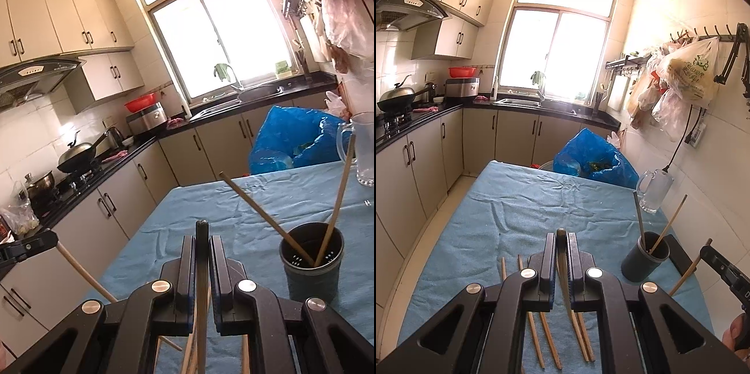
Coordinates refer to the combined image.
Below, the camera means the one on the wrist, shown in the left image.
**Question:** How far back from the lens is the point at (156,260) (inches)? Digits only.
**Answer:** 19.4

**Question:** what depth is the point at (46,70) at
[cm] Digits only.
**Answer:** 105.9

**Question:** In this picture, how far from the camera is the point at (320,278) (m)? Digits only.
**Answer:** 0.207

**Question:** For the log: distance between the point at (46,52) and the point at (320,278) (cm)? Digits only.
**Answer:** 177.4

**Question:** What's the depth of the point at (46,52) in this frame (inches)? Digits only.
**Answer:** 43.8

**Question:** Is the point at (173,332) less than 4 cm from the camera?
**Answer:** nope

